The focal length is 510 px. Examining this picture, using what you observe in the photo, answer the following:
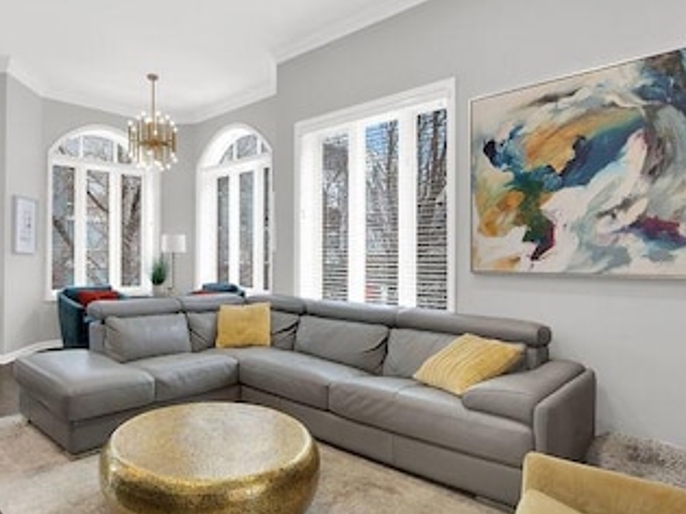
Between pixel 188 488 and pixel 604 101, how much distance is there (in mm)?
2990

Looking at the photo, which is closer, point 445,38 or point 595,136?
point 595,136

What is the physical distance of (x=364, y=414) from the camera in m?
3.12

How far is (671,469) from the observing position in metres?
3.02

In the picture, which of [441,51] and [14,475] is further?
[441,51]

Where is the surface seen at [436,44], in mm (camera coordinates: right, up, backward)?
(628, 1566, -3925)

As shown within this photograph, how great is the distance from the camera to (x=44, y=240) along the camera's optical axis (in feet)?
17.9

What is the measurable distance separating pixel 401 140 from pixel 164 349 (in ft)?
8.14

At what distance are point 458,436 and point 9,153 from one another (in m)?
4.97

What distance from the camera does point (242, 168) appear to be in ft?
21.5

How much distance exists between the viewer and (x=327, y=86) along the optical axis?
460 centimetres

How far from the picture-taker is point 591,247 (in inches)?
130

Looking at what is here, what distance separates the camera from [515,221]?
3.55 metres

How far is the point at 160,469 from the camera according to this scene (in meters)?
1.97

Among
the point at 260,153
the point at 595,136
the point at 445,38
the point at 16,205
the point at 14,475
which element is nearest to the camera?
the point at 14,475

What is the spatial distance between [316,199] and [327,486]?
8.87ft

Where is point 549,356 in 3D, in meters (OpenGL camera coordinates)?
(1.19, -0.59, -3.47)

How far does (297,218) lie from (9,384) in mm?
3005

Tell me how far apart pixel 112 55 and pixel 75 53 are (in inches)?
14.5

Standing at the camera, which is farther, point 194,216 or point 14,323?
point 194,216

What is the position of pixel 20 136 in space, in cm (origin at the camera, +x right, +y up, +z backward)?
(-356, 133, -501)

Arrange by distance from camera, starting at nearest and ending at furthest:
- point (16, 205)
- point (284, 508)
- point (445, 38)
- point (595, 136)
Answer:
point (284, 508) → point (595, 136) → point (445, 38) → point (16, 205)

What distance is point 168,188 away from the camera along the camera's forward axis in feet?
22.7
